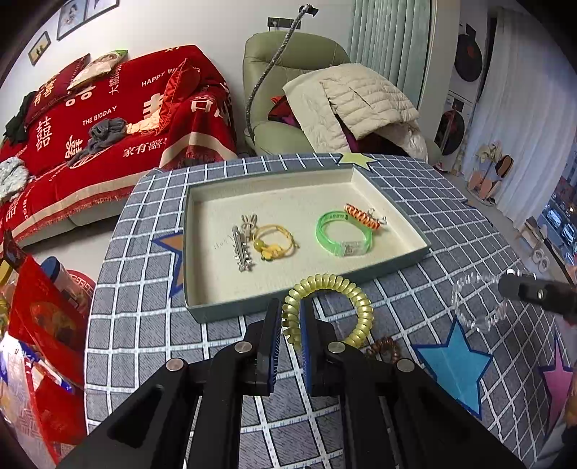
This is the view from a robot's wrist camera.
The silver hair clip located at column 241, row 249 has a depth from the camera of 0.257 m.
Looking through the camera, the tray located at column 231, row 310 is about 0.196 m away.
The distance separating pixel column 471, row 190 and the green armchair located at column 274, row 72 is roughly 2.168 m.
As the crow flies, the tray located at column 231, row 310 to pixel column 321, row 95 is 0.767 m.
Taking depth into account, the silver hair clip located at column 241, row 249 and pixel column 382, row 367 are 0.213 m apart.
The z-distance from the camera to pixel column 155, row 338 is 0.181 m.
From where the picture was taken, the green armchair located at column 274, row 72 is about 0.952 m away.
